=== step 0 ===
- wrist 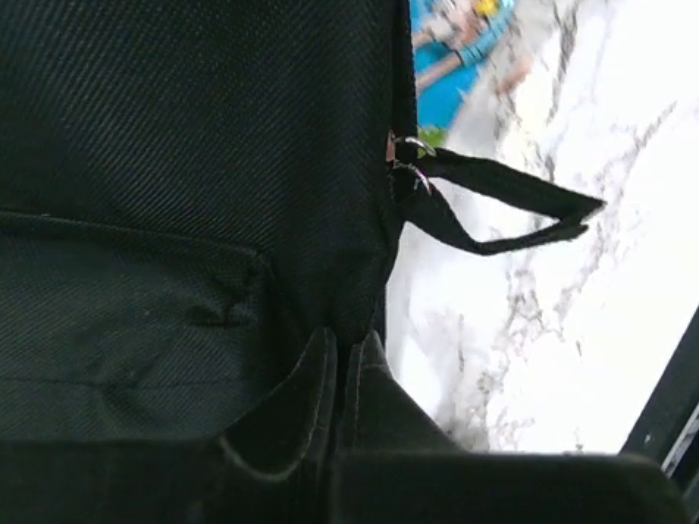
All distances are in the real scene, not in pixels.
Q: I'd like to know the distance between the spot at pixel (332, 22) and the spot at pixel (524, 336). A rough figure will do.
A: 0.13 metres
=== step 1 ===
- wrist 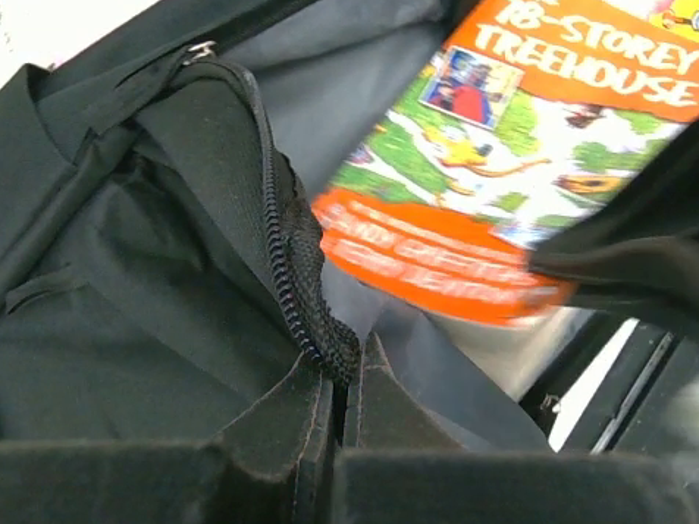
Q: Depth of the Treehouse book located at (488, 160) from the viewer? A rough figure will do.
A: 0.27 metres
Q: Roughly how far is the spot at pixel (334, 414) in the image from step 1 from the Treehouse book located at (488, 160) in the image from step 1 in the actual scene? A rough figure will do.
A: 0.20 metres
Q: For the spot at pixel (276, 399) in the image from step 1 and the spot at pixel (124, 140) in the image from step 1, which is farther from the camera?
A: the spot at pixel (124, 140) in the image from step 1
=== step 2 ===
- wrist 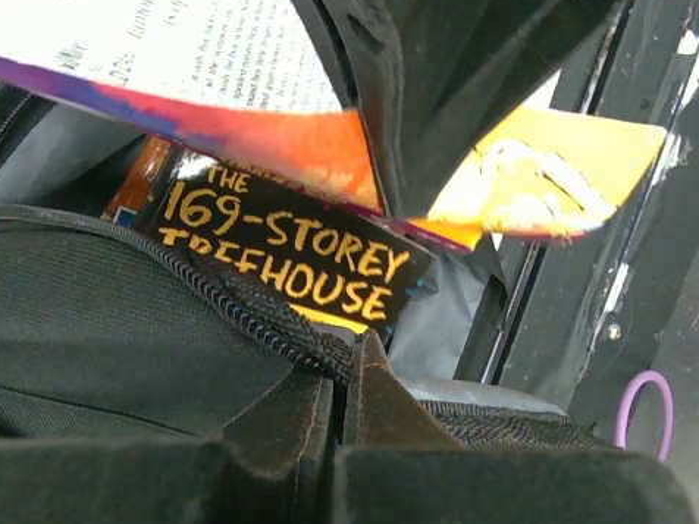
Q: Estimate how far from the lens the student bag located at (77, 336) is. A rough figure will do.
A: 0.18 metres
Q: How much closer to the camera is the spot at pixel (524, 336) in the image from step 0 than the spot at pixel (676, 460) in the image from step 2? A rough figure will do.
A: 0.24 metres
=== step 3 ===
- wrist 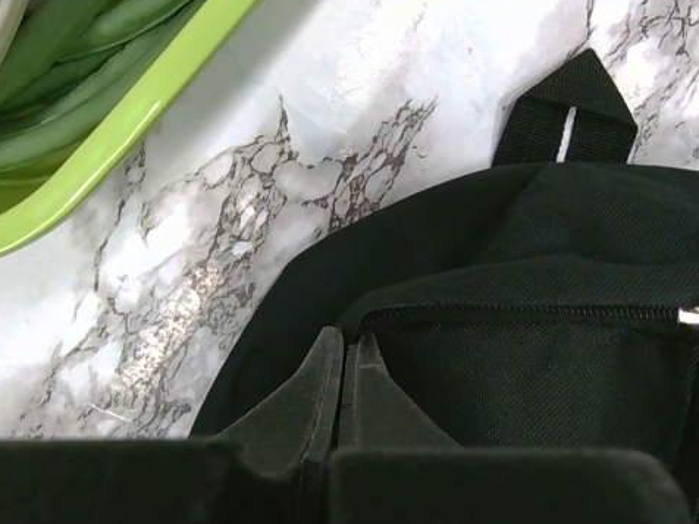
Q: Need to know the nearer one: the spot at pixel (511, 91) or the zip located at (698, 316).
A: the zip located at (698, 316)
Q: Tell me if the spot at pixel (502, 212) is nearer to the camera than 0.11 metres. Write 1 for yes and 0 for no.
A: 0
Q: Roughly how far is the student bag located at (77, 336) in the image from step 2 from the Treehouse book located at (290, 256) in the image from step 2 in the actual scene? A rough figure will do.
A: 0.11 metres
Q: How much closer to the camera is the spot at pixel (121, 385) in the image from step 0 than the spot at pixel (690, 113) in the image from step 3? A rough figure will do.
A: 0.06 metres
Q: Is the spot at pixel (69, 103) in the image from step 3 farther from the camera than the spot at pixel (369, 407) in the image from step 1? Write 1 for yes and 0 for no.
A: 1
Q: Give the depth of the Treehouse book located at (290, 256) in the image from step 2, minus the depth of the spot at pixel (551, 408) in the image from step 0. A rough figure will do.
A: 0.05 metres
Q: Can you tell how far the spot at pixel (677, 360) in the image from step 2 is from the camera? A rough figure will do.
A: 0.43 metres
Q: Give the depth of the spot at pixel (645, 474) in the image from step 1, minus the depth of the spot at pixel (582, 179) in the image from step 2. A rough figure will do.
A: -0.16 metres
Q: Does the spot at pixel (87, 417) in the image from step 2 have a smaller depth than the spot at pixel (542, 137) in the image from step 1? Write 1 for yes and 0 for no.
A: 1
